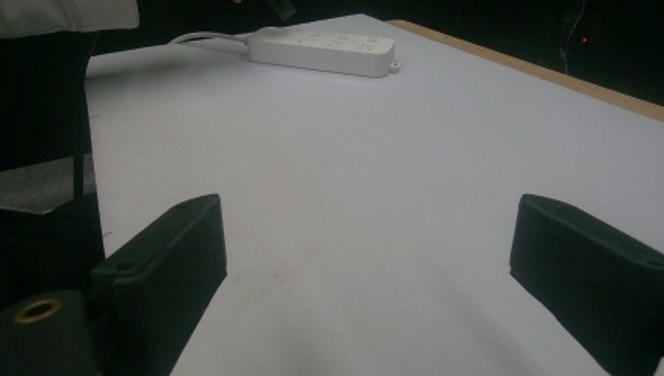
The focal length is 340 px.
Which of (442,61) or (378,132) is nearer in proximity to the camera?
(378,132)

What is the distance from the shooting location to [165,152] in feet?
0.969

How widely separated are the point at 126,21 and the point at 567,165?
473mm

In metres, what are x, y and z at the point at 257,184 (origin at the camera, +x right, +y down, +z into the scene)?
(-0.056, -0.004, 0.263)

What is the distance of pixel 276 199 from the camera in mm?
249

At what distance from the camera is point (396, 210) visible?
0.788 ft

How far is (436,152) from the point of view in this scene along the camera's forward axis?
298 mm

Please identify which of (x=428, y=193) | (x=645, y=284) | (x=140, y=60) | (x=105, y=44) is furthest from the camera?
(x=105, y=44)

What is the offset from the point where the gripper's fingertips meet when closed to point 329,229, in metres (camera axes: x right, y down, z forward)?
(-0.010, 0.019, 0.114)

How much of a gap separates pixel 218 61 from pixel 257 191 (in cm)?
29.8

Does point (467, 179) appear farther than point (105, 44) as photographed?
No

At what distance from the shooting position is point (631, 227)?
0.749 ft

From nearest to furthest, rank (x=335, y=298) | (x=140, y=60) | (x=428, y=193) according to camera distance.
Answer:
(x=335, y=298), (x=428, y=193), (x=140, y=60)

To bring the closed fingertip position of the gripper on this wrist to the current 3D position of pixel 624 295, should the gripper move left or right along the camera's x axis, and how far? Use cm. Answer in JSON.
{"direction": "right", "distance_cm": 4.9}

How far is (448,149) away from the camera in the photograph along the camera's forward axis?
11.91 inches

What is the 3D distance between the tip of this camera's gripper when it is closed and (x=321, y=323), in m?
0.088

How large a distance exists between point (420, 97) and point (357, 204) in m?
0.198

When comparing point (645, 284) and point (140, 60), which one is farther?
point (140, 60)

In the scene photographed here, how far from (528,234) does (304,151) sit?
226 mm

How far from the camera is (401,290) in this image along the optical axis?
190 millimetres

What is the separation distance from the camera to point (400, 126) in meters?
0.334

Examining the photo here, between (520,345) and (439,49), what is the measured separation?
0.467 m

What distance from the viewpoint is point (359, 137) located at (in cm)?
31.8

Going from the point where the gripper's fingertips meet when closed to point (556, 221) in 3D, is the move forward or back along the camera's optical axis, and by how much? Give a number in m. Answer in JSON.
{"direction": "back", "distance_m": 0.031}

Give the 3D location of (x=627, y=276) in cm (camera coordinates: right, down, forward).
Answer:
(5.8, 1.7, 6.6)

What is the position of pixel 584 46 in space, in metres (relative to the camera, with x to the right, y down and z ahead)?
(1.339, -0.752, 1.774)

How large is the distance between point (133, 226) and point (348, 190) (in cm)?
15.0
